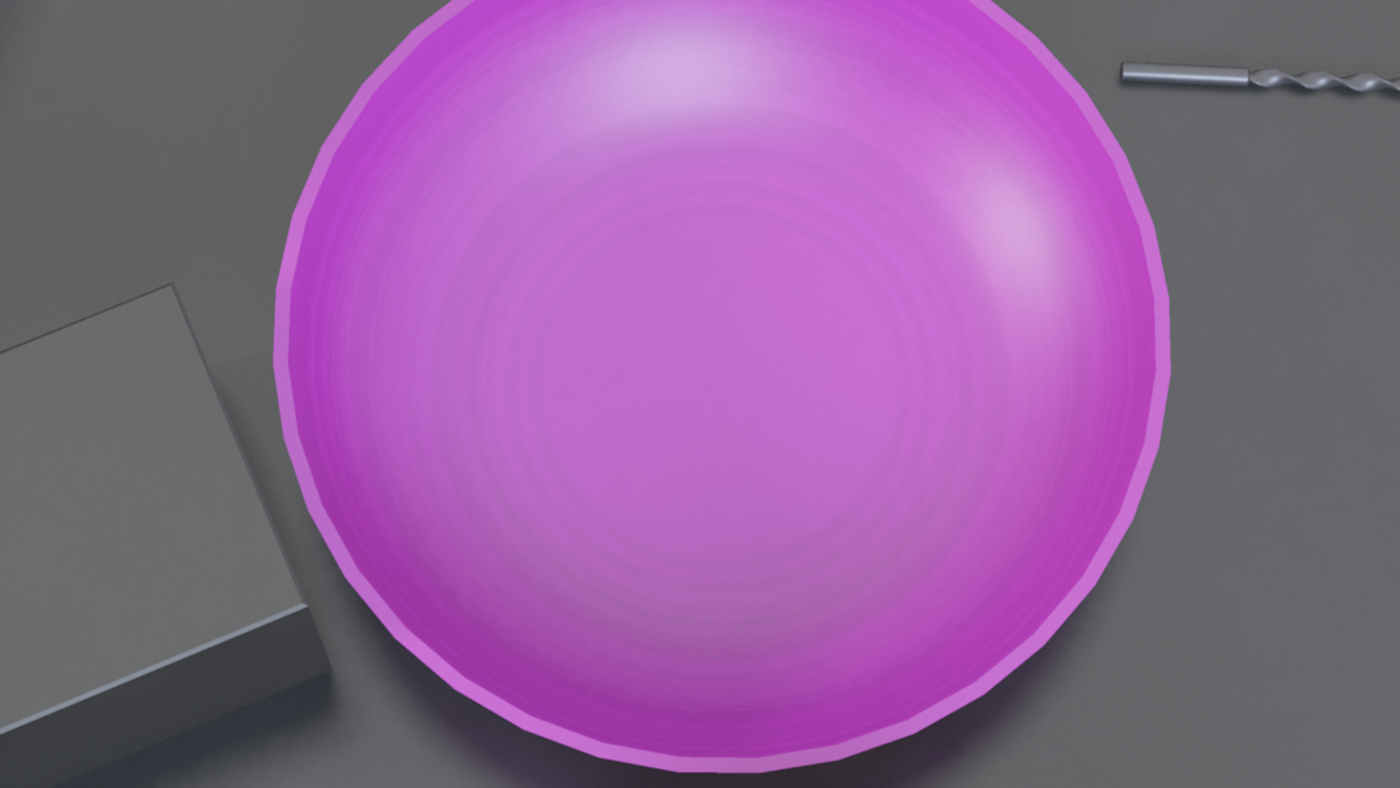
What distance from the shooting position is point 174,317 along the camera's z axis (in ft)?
2.724

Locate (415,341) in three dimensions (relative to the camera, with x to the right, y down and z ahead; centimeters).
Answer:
(-6.1, -1.1, 87.9)

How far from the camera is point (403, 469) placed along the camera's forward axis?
34.16 inches

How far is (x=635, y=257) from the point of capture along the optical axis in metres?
0.894

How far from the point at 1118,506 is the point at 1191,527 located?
4.8cm

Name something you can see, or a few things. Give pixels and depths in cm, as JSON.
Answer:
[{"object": "bowl", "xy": [722, 364], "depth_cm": 88.8}]

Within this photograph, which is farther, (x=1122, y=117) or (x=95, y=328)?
(x=1122, y=117)

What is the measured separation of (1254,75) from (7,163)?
276mm

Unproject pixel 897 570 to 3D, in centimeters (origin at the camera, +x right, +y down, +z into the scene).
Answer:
(4.2, 3.7, 87.2)

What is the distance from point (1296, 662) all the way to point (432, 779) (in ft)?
0.608

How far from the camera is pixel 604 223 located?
0.896 m

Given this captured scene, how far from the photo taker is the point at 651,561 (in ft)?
2.872

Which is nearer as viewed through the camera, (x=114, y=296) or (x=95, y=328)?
(x=95, y=328)

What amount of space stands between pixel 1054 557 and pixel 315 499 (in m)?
0.153

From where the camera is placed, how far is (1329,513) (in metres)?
0.884

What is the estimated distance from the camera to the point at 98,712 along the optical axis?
2.702 ft

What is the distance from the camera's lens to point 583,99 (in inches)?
35.14
